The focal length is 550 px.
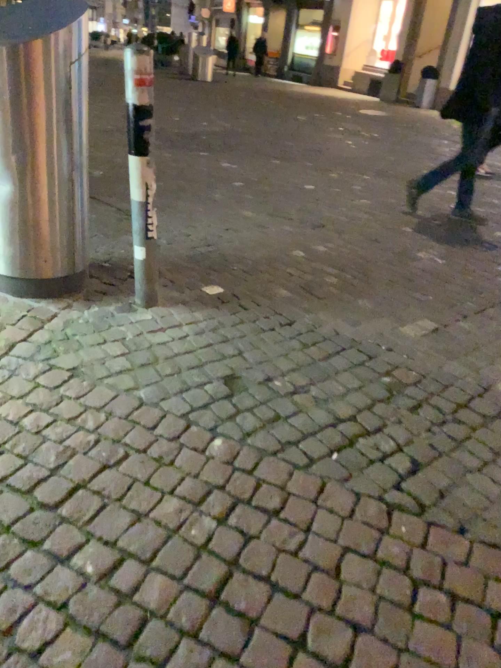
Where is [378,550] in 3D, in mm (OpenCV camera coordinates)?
(364, 632, 1553)

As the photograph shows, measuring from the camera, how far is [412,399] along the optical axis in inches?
88.5

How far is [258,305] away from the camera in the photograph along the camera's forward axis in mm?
2879

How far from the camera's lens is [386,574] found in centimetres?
149

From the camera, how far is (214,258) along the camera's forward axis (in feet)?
11.2

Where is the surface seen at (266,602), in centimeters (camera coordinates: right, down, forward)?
(4, 69, 137)

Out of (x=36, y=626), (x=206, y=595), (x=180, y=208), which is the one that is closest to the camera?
(x=36, y=626)

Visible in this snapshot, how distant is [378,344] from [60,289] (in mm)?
1581

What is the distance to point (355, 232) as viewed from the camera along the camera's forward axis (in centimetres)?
413

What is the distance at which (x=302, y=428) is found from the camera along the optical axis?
2.00 metres

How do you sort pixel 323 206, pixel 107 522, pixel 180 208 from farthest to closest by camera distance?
1. pixel 323 206
2. pixel 180 208
3. pixel 107 522

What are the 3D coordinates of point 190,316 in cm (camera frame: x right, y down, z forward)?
(-29, -5, 269)

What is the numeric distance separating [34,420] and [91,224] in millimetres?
2165

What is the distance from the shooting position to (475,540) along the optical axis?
1.62 metres

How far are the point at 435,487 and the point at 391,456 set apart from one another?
0.18 metres

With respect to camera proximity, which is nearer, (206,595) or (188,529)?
(206,595)

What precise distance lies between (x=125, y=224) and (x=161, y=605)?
116 inches

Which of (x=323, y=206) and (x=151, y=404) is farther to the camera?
(x=323, y=206)

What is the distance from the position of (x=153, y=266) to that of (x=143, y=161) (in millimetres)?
800

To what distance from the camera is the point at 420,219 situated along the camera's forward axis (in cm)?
457

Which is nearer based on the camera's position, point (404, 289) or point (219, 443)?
point (219, 443)

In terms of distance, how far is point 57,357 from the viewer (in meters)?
2.23

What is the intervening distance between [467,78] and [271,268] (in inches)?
88.1
